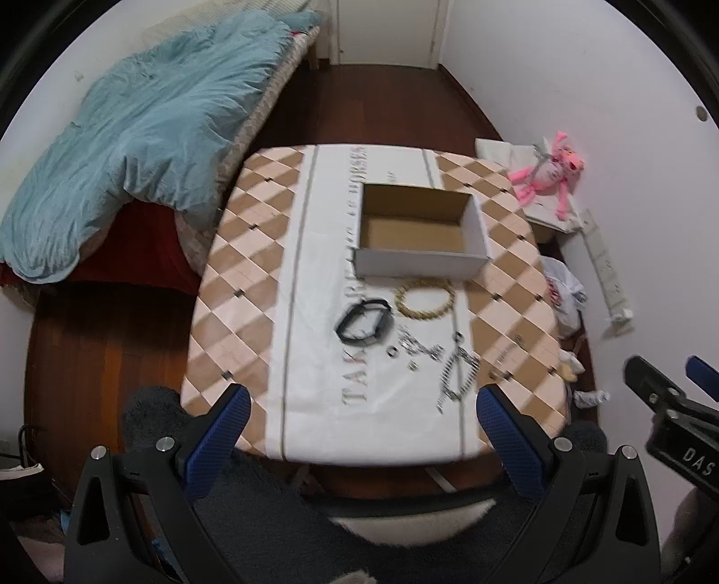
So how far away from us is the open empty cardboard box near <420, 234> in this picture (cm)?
around 42.3 centimetres
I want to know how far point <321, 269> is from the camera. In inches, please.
around 15.6 inches
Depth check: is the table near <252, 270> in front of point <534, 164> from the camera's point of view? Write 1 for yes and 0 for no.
1
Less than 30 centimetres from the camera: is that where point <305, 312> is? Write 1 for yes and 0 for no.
0
